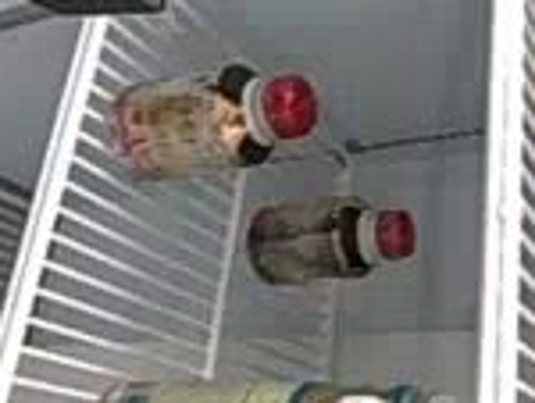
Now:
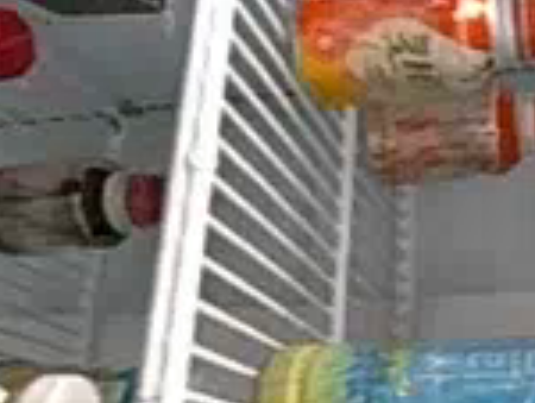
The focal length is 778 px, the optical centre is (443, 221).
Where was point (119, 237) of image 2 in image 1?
[367, 267]
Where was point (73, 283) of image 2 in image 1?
[317, 307]
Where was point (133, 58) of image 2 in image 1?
[365, 103]
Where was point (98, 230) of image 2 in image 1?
[352, 262]
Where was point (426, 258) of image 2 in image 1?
out of view
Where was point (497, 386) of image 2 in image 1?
out of view
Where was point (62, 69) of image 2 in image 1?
hidden
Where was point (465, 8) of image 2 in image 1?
out of view
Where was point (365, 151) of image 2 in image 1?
out of view
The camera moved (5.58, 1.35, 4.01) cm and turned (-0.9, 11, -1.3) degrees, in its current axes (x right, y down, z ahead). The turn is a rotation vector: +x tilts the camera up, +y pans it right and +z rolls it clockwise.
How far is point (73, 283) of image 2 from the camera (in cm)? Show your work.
Same point in image 1: (317, 307)
Lens distortion: small
Without the rotation = (317, 307) rotated by (0.9, -11, 1.3) degrees = (155, 294)
Disparity in x = 155 - 73 = 82 px
Pixels from centre = 155 - 443 = -288 px
Depth = (focal length * move right - pixels from centre * move ahead) / disparity = (778 * 5.58 - (-288) * 4.01) / 82 = (4341.24 - (-1154.88)) / 82 = 5496.12 / 82 = 67.0 cm
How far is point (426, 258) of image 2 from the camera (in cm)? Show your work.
Same point in image 1: out of view, so can't triangulate
Estimated depth: about 63.5 cm
